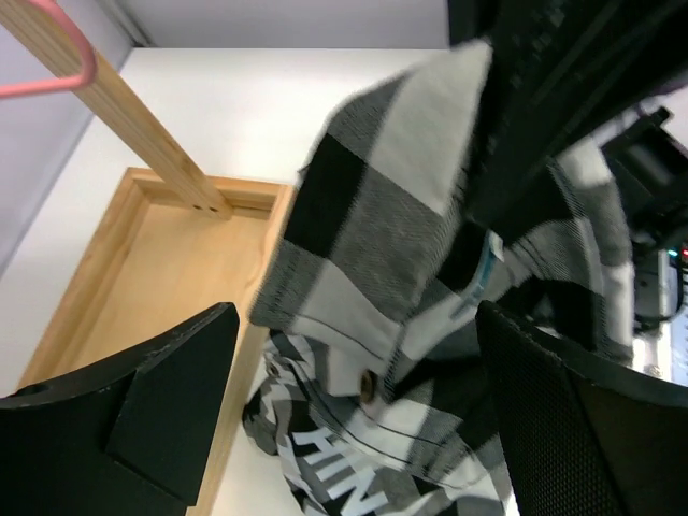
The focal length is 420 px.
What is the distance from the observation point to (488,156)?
0.349ft

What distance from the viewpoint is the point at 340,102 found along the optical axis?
1.892 feet

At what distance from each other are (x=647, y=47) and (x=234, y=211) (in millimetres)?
483

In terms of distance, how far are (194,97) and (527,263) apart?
2.017 ft

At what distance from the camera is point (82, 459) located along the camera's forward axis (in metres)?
0.067

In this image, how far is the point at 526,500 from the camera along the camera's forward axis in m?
0.104

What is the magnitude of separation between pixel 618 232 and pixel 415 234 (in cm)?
8.7

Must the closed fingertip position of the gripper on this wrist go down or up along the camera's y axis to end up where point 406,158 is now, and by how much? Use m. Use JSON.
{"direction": "up", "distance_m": 0.045}

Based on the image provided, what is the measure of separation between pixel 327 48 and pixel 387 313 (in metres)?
0.602

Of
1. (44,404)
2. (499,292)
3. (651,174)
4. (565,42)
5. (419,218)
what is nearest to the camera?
(44,404)

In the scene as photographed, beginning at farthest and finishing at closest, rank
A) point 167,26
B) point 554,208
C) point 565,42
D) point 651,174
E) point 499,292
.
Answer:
point 167,26, point 651,174, point 499,292, point 554,208, point 565,42

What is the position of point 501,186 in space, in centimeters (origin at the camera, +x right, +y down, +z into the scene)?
(4.2, -2.0, 11.6)

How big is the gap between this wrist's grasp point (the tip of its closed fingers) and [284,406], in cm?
20.2

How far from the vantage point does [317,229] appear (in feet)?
0.435

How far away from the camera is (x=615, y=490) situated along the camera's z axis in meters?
0.069

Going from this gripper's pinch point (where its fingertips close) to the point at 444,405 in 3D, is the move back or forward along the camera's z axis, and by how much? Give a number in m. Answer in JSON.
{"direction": "forward", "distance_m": 0.054}

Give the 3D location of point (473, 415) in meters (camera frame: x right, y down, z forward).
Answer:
(0.060, 0.076, 0.202)

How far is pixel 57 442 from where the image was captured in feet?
0.203

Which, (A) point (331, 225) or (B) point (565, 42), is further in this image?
(A) point (331, 225)

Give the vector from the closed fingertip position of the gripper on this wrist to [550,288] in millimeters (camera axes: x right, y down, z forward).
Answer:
(87, -6, 34)

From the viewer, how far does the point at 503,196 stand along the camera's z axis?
0.120 metres

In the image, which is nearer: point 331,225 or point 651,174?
point 331,225

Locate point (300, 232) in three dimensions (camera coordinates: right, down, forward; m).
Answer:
(-0.016, -0.008, 0.136)

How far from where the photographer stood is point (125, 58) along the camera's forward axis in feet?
2.439

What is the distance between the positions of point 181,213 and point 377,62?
34.3cm

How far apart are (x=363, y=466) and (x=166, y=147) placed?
1.099 feet

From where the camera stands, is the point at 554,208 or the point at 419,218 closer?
the point at 419,218
